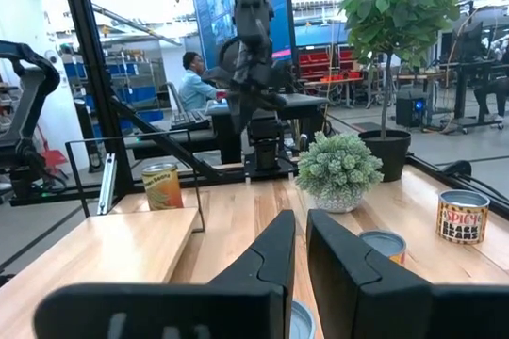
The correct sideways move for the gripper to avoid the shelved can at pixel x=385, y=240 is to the left.
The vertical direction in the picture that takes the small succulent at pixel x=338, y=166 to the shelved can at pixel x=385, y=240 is down.
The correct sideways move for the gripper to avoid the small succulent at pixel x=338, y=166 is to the left.
